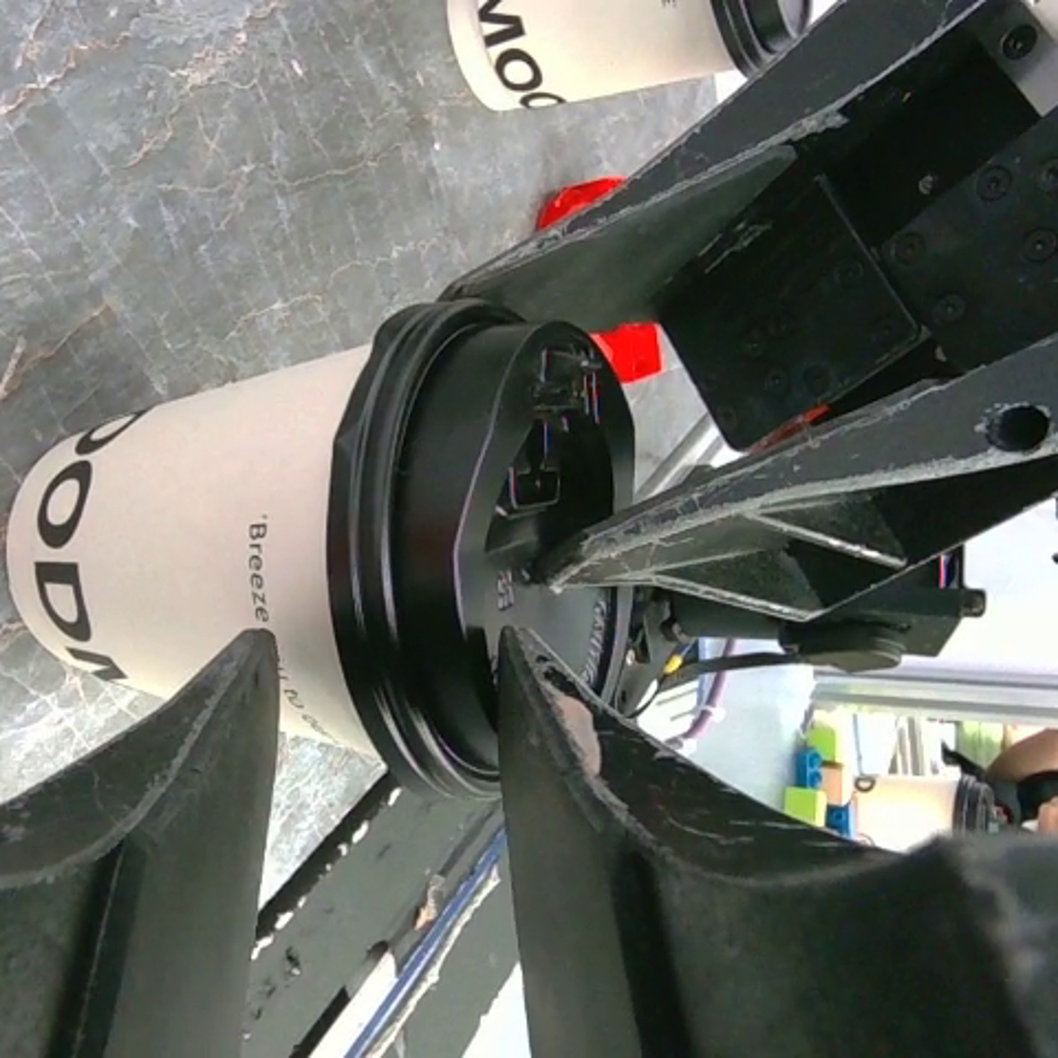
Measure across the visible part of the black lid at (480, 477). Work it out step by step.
True size: about 8.1 cm
Edge pixels: (470, 795), (486, 306)
Size in the image = sqrt((486 - 470)^2 + (795 - 306)^2) = 489 px
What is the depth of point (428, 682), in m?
0.142
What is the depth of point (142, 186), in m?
0.247
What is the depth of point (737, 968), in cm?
4.8
